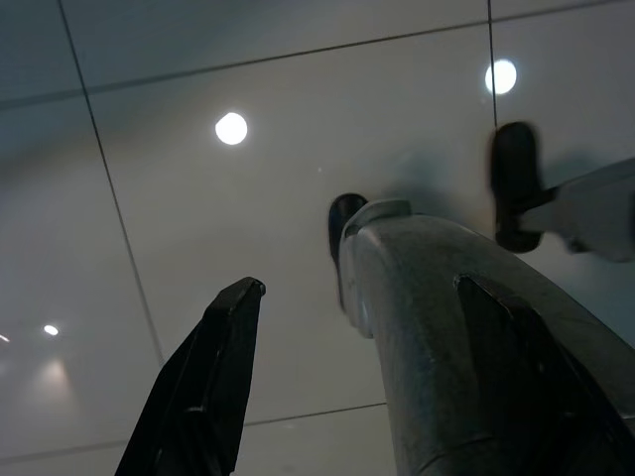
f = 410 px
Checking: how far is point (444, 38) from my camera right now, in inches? 21.1in
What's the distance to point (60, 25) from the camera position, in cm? 51.6cm
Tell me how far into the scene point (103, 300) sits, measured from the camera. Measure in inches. 23.6in
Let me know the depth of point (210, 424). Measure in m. 0.072m
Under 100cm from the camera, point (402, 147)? yes
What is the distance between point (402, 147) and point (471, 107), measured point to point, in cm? 11.0cm
